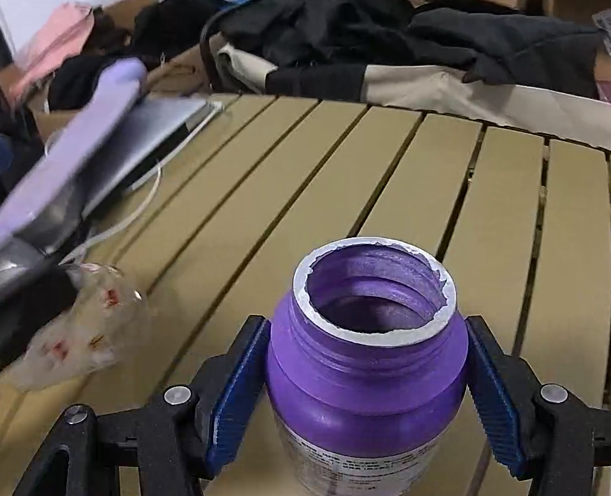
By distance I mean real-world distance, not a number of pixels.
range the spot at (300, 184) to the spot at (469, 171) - 0.13m.
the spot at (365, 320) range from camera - 0.12m.
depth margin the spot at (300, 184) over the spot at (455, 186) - 0.04m.
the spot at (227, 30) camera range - 0.51m.
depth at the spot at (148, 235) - 0.30m.
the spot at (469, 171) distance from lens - 0.27m.
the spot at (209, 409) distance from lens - 0.08m.
